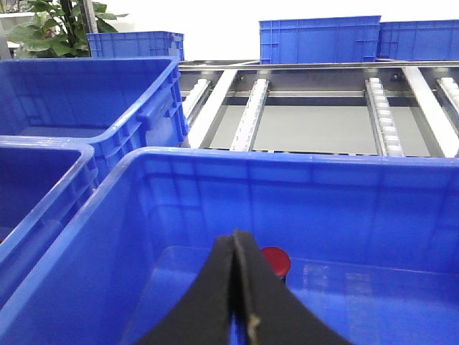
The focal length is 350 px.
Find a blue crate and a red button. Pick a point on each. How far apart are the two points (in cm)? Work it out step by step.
Blue crate: pixel (366, 226), depth: about 41.0 cm
Red button: pixel (276, 256), depth: about 38.0 cm
Gap across the image: about 11.1 cm
Depth gap = 41.0 - 38.0 = 3.0 cm
Straight-line distance = sqrt(gap across the image^2 + depth gap^2) = sqrt(11.1^2 + 3.0^2) = 11.5 cm
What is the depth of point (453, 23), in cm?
153.8
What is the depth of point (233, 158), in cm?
39.4
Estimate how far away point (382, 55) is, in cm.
164.2
